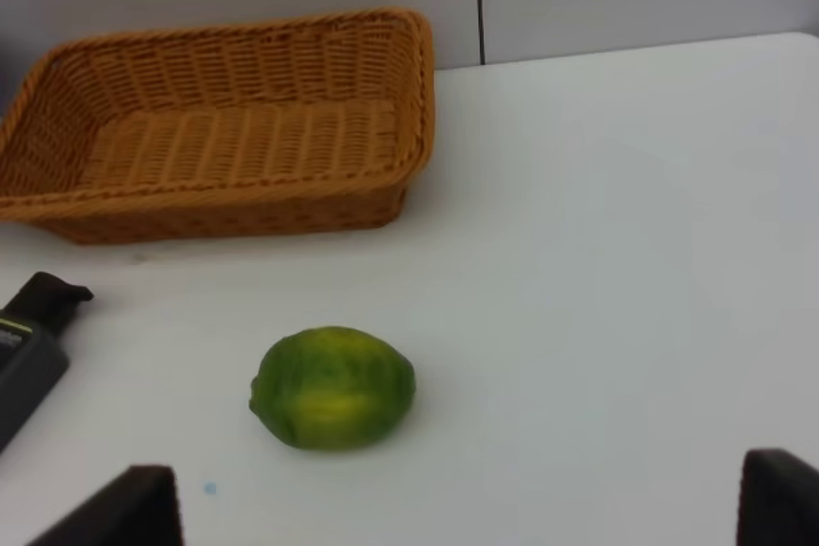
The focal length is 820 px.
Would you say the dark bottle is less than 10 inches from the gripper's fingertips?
no
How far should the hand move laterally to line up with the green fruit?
left by 1.7 inches
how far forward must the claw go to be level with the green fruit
9.8 inches
